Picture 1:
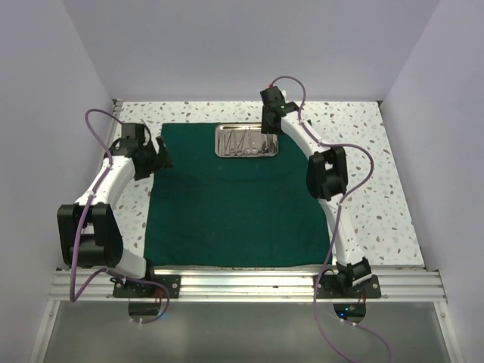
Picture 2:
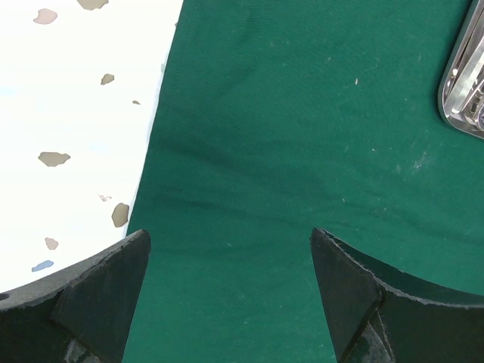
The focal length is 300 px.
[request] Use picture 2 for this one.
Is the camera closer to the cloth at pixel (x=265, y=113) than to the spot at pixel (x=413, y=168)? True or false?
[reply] true
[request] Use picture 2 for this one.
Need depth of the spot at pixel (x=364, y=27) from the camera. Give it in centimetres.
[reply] approximately 23.1 centimetres
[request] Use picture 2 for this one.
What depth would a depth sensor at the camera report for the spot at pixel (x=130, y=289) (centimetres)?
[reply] approximately 12.1 centimetres
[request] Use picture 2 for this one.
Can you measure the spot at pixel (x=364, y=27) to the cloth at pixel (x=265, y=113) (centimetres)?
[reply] approximately 10.5 centimetres
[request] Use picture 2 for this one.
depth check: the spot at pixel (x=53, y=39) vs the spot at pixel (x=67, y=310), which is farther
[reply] the spot at pixel (x=53, y=39)
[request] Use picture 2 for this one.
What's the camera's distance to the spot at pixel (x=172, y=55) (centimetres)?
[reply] approximately 20.4 centimetres
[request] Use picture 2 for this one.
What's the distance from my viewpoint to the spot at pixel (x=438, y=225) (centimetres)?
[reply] approximately 30.2 centimetres
